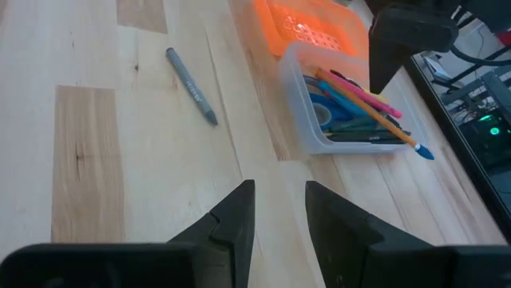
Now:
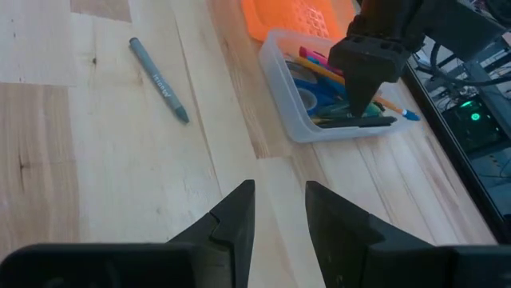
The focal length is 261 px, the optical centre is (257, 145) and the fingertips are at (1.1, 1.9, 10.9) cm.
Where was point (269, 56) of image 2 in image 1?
[288, 69]
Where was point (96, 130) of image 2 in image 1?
[138, 129]
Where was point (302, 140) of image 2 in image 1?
[314, 151]
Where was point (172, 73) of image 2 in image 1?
[202, 79]
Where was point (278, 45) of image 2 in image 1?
[297, 58]
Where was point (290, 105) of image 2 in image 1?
[304, 118]
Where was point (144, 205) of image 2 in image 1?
[178, 199]
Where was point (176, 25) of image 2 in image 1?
[206, 37]
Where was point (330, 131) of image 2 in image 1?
[342, 145]
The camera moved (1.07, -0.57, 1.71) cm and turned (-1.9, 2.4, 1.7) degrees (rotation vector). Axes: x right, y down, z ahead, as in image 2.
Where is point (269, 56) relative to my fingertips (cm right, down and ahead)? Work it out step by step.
Match in image 1: (288, 69)
Lens distortion: small
Corrected for the turn = (288, 69) rotated by (1.9, -2.4, -1.7) degrees = (275, 59)
Disparity in x = 275 − 269 = 6 px, too small to triangulate
Depth ≈ 27.8 cm
Right of the camera = (x − centre x) × depth ÷ focal length = (269 − 257) × 27.8 ÷ 261 = 1.3 cm
Down from the camera = (y − centre y) × depth ÷ focal length = (56 − 145) × 27.8 ÷ 261 = -9.5 cm
Offset = (right, down, depth) − fingertips = (1.3, -9.5, 27.8) − (1.1, 1.9, 10.9) = (0.2, -11.4, 16.9) cm
If I closed now, would that point be between the fingertips? no
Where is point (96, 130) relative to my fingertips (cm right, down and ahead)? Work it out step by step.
Match in image 1: (138, 129)
Lens distortion: small
Corrected for the turn = (138, 129) rotated by (1.9, -2.4, -1.7) degrees = (124, 124)
Disparity in x = 124 − 96 = 28 px
Pixels from centre = 124 − 257 = -133 px
Depth = (focal length × move right − pixels from centre × move ahead) ÷ disparity = (261 × 1.07 − (-133) × 1.71) ÷ 28 = (279.27 − (-227.43)) ÷ 28 = 506.7 ÷ 28 = 18.1 cm
Right of the camera = (x − centre x) × depth ÷ focal length = (96 − 257) × 18.1 ÷ 261 = -11.2 cm
Down from the camera = (y − centre y) × depth ÷ focal length = (130 − 145) × 18.1 ÷ 261 = -1.0 cm
Offset = (right, down, depth) − fingertips = (-11.2, -1.0, 18.1) − (1.1, 1.9, 10.9) = (-12.3, -2.9, 7.2) cm
If I closed now, would that point be between the fingertips? no
